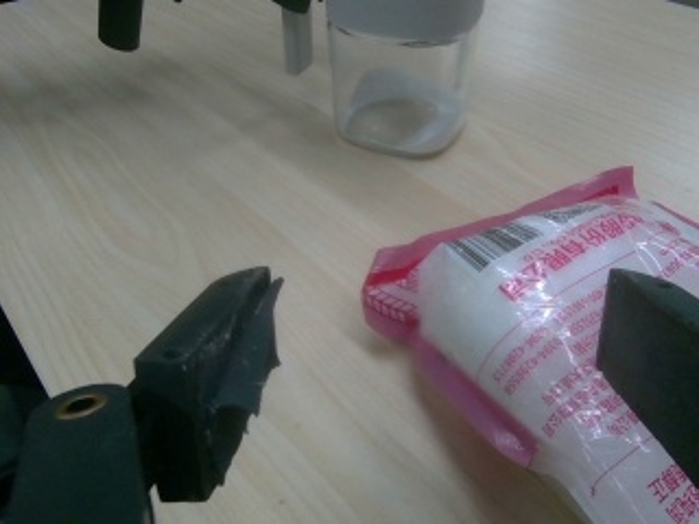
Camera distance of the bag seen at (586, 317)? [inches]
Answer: 5.1 inches.
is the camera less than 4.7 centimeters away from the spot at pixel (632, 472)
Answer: No.
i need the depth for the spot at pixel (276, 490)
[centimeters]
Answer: 15.2 centimeters.
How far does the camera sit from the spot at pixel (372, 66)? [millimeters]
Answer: 245 millimeters.
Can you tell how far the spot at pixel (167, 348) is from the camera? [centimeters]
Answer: 6.7 centimeters.
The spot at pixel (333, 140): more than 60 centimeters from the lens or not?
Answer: No.
